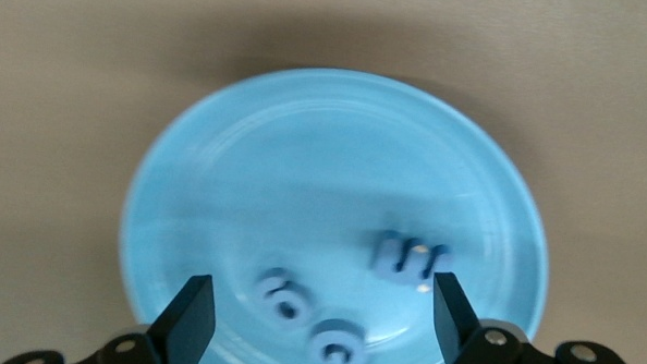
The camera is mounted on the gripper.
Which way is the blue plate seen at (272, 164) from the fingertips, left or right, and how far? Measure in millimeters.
left by 27 millimeters
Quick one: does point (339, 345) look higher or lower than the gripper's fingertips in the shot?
lower
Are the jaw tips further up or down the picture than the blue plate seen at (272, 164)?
down
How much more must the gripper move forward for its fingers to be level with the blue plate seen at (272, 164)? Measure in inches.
approx. 1.8 inches
